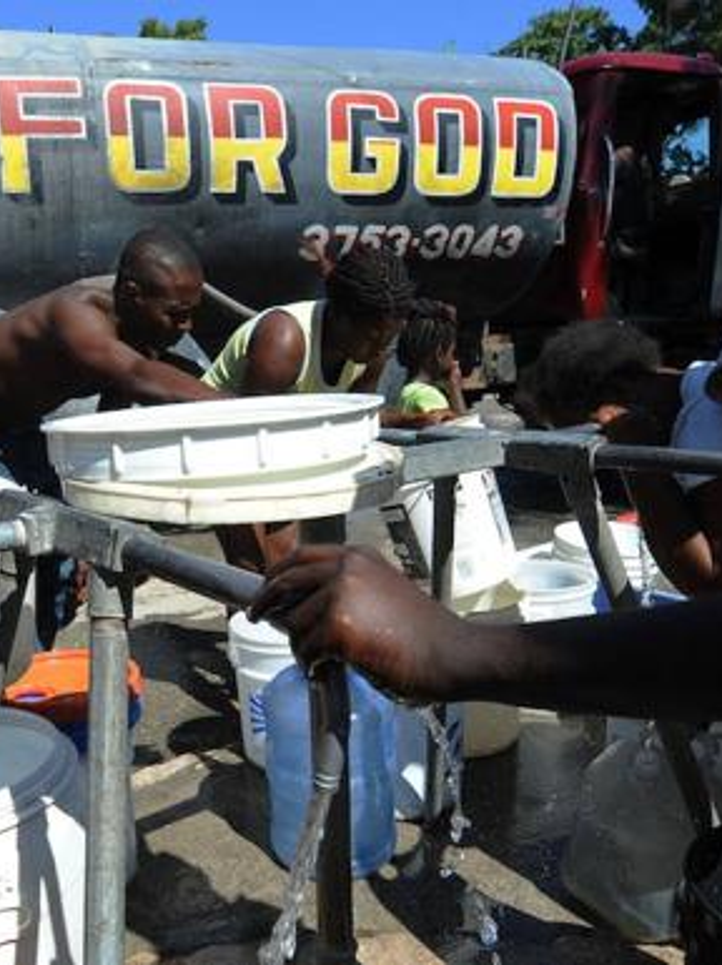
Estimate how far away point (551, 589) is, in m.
3.135
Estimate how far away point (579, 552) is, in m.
3.309
